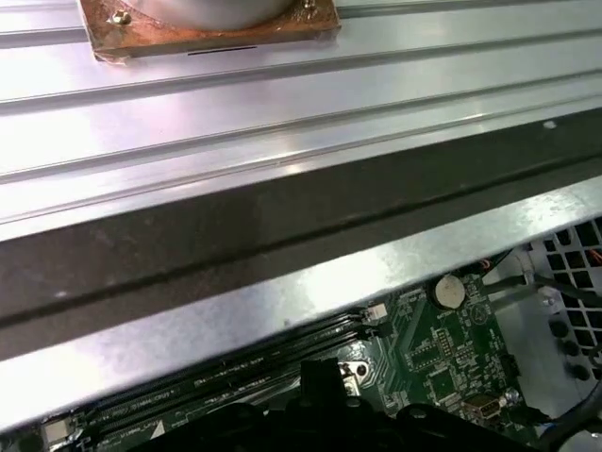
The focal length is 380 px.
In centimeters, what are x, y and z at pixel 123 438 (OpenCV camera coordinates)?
(-7.9, 9.4, 16.3)

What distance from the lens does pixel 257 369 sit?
183 mm

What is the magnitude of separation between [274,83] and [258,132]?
36 mm

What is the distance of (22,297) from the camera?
0.121ft

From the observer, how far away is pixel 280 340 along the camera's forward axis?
0.189 metres

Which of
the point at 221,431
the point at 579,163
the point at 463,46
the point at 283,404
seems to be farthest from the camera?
the point at 463,46

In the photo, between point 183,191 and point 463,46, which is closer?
point 183,191

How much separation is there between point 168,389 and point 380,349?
11.1 centimetres

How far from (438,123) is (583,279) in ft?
0.459

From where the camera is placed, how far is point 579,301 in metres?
0.242

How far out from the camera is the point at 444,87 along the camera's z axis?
10.94 inches

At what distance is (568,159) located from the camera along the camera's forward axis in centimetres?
6.3

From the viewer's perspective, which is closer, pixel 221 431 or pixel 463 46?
pixel 221 431

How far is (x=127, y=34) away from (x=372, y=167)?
0.719 feet

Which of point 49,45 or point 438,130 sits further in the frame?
point 438,130

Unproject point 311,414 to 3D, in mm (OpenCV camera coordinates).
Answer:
(3, 51, 101)

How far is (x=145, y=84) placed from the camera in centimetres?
21.8

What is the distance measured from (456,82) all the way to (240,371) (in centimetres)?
25.2

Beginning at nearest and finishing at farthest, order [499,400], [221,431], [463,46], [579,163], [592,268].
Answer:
[579,163], [221,431], [499,400], [592,268], [463,46]

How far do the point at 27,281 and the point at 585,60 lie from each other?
42.7 cm

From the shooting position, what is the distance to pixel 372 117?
0.841 ft

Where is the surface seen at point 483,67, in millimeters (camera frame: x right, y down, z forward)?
(143, -124, 292)

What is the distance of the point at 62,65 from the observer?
0.207 metres
